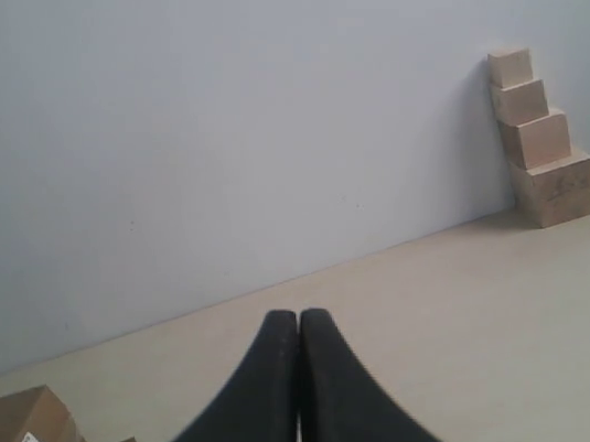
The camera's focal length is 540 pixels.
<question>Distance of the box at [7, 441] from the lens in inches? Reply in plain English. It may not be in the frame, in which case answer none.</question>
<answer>Around 19.6 in.</answer>
